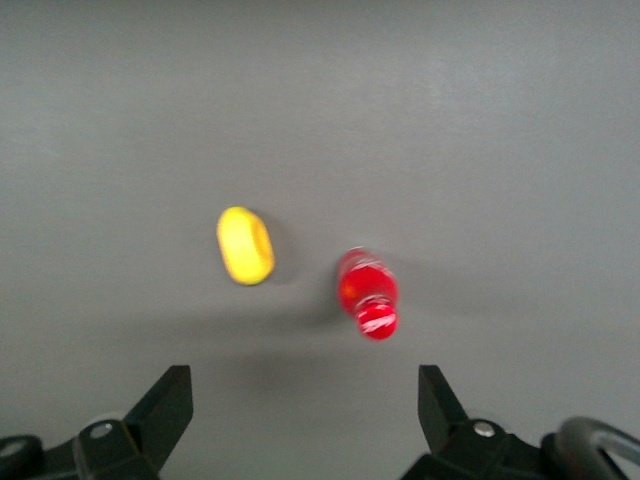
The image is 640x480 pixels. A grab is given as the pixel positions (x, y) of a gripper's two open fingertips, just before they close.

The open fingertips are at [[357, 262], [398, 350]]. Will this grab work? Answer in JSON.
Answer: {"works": true}

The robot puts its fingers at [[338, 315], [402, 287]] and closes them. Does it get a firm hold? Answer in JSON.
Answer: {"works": true}

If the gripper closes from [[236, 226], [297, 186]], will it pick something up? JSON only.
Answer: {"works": false, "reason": "finger_hits_object"}

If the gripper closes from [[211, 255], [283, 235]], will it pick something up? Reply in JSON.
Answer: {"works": true}

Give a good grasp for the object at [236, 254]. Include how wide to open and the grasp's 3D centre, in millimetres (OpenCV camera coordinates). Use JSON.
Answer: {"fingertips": [[219, 251], [274, 237]], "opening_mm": 60, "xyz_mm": [-82, 4, 410]}

